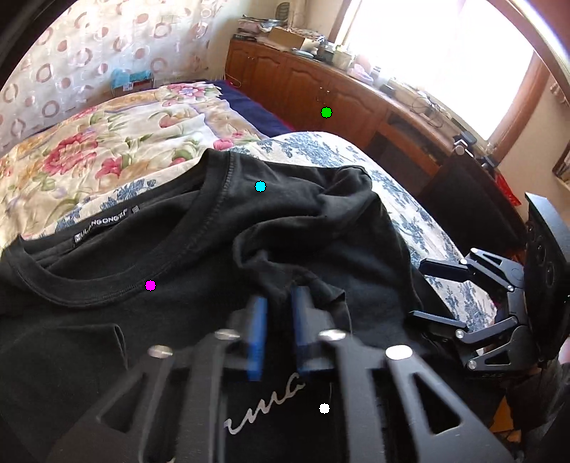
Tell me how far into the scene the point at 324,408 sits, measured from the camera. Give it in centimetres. 9.8
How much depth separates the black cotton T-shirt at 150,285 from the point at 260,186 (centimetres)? 5.4
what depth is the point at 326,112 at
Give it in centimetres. 110.8
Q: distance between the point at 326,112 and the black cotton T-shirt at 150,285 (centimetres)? 130.4
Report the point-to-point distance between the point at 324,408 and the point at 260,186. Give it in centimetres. 15.9
